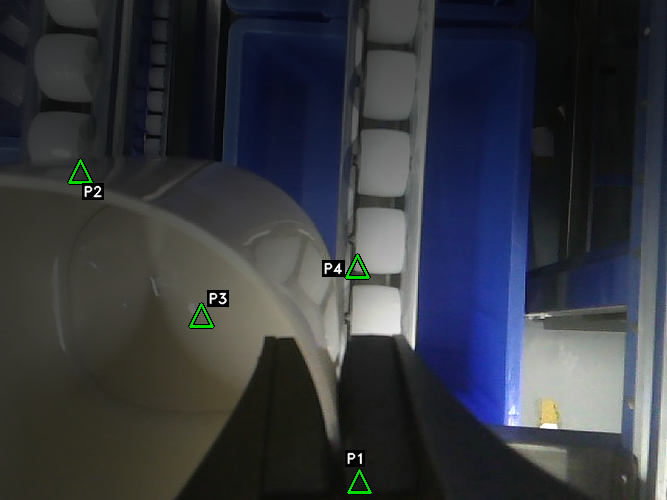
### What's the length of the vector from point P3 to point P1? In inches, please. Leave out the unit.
4

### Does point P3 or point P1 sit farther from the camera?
point P3

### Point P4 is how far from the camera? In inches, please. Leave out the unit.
9

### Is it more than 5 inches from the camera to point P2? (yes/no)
no

